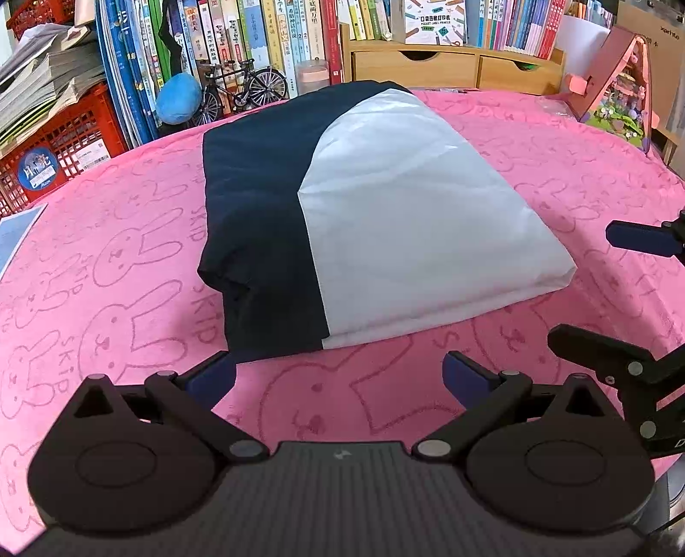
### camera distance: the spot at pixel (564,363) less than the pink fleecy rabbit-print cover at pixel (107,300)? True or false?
True

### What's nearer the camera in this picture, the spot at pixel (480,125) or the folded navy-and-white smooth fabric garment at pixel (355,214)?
The folded navy-and-white smooth fabric garment at pixel (355,214)

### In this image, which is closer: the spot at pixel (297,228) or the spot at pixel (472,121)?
The spot at pixel (297,228)

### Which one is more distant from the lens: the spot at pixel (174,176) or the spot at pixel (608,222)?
The spot at pixel (174,176)

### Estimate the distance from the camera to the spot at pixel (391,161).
About 8.8 inches

